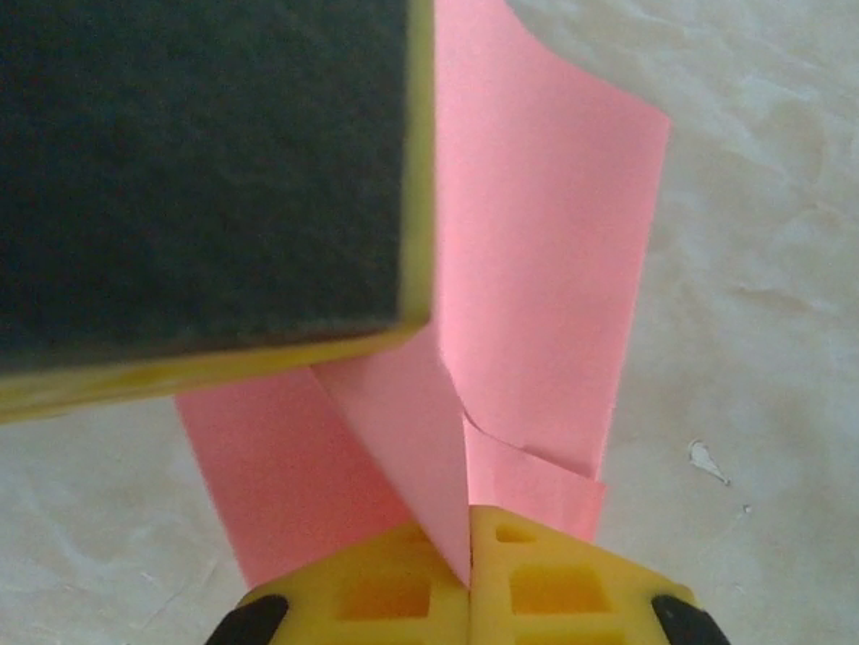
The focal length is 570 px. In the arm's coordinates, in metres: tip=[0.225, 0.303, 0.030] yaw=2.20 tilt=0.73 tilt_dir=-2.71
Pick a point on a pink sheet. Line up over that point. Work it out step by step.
Pink sheet: at (493, 402)
Going straight down, the gripper lands at: (444, 523)
Offset right in the picture ~ 0.010 m
Offset up in the picture ~ 0.025 m
Picture right, in the arm's axes = (cos(yaw), sin(yaw)) = (cos(2.20), sin(2.20)) = (-0.589, 0.808)
Picture up, in the arm's axes = (-sin(yaw), cos(yaw)) = (-0.808, -0.589)
Move = offset right * picture right + offset up * picture up = 0.010 * (-0.589, 0.808) + 0.025 * (-0.808, -0.589) = (-0.026, -0.007) m
New position = tip + move = (0.225, 0.303) + (-0.026, -0.007) = (0.199, 0.296) m
Distance to move = sqrt((-0.026)**2 + (-0.007)**2) = 0.027 m
Lined up already (within 0.02 m)? 0.027 >= 0.02, so no
